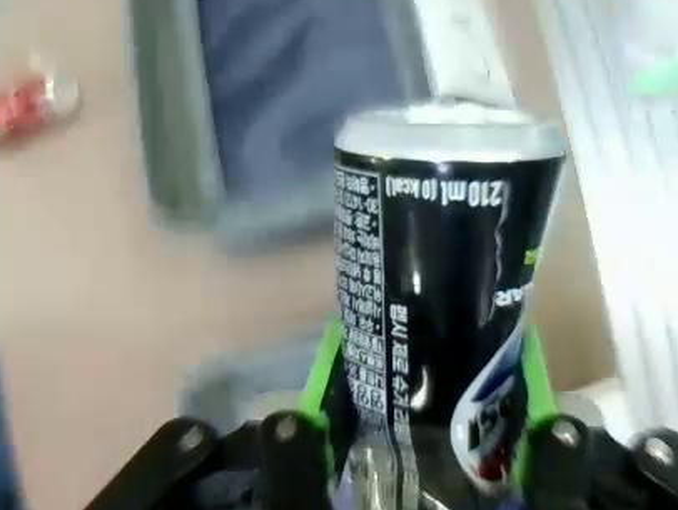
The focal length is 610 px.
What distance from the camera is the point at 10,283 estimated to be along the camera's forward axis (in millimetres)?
588

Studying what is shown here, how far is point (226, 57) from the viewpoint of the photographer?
0.519 meters

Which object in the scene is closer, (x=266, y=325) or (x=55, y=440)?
(x=266, y=325)

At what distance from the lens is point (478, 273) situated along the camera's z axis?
11.3 centimetres

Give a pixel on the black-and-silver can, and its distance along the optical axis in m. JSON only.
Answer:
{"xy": [446, 255], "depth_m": 0.112}

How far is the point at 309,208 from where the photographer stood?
47.7 centimetres

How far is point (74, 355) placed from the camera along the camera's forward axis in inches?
21.89

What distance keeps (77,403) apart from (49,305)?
0.103 metres

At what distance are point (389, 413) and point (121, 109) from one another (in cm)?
51.9

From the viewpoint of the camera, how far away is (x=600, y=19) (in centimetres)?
56.5

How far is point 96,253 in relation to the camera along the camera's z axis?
55.5 centimetres

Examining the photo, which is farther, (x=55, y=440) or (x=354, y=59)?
(x=55, y=440)

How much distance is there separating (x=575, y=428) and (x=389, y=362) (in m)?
0.040

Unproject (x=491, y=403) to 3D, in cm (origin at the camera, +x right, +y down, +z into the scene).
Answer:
(3.2, 3.2, 12.4)

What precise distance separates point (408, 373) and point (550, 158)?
0.052 meters

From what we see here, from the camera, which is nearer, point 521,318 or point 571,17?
point 521,318

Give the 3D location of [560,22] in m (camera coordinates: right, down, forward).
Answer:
(0.234, -0.246, 0.581)

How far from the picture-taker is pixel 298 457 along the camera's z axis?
10.5cm
